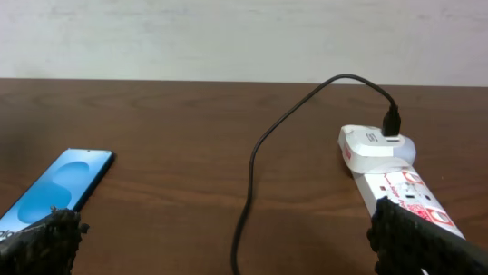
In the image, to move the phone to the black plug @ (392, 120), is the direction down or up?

up

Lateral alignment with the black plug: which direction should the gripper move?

right

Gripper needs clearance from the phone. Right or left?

right

